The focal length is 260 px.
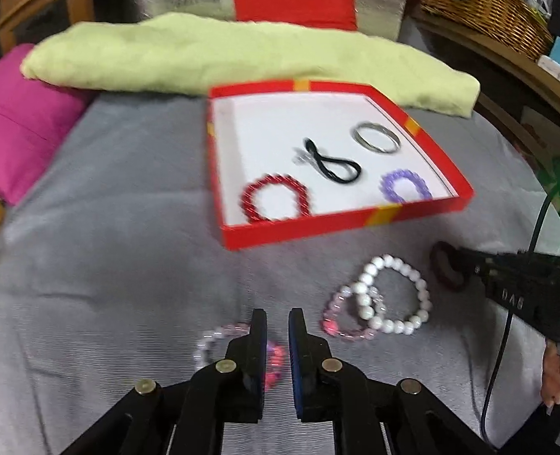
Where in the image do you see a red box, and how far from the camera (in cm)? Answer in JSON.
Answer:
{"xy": [342, 223], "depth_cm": 20.8}

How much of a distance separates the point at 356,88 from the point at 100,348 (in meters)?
0.478

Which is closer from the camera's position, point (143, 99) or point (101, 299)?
point (101, 299)

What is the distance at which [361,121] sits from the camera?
1.094 feet

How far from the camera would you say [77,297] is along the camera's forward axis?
0.536 feet

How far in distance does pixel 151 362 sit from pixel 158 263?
80 millimetres

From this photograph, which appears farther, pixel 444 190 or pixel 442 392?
pixel 444 190

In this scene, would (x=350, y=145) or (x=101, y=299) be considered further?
(x=350, y=145)

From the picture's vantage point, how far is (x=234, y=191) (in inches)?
9.34

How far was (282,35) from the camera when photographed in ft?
1.170

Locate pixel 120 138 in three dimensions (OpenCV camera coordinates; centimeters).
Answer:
(-21.8, -12.8, 29.2)

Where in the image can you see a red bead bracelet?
[277,197]

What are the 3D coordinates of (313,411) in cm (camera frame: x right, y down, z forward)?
(1.0, 5.2, 5.9)

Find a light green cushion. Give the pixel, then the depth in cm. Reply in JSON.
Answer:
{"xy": [233, 59], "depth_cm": 32.3}

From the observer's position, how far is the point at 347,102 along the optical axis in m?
0.371

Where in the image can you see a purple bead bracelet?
(405, 185)

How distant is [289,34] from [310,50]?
0.173 ft

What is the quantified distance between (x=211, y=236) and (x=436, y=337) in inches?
7.91

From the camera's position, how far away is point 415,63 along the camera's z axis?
39.2 cm

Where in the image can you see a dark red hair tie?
(445, 266)

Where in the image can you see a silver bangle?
(376,137)

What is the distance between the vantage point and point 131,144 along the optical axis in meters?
0.283

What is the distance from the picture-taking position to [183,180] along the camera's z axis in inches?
9.79
